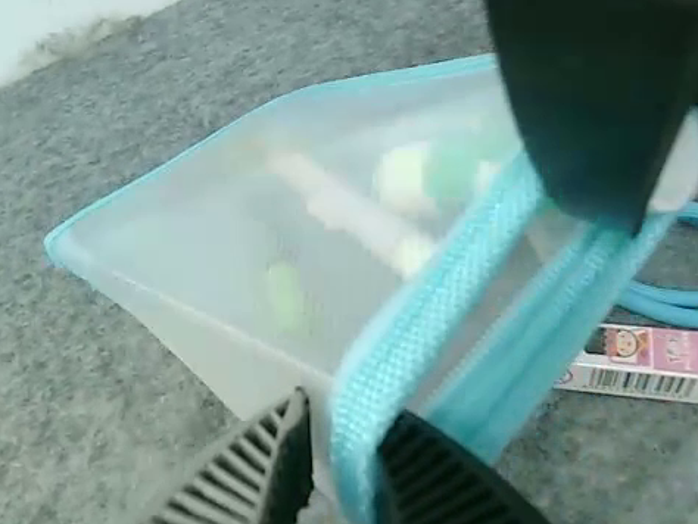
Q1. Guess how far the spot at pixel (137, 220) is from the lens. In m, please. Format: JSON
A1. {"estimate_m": 0.282}

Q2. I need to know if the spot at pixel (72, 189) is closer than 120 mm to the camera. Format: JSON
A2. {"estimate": false}

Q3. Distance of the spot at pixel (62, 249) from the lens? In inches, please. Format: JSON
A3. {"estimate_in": 10.9}

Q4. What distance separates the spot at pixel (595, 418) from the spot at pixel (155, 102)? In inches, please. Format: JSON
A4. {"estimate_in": 9.9}

